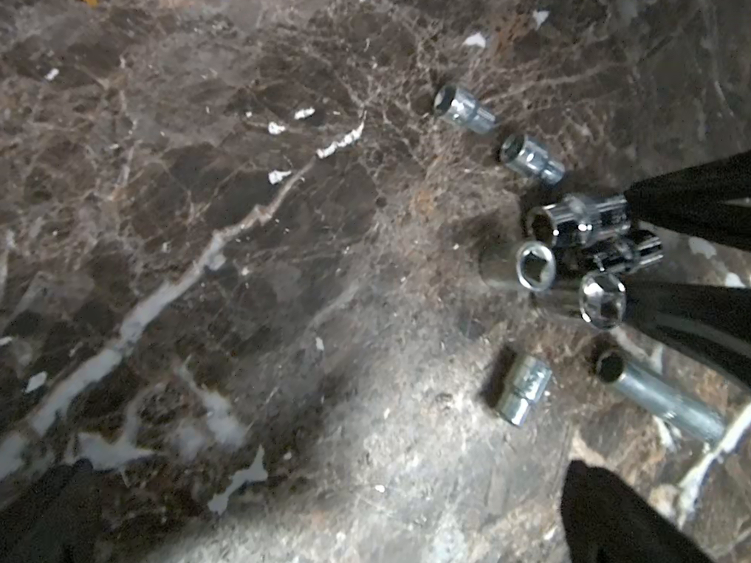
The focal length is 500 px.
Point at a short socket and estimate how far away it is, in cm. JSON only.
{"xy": [524, 154], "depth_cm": 15.8}
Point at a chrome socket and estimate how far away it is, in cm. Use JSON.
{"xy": [515, 265], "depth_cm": 15.3}
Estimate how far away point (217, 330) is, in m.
0.130
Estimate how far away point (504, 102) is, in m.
0.167
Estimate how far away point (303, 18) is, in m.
0.149
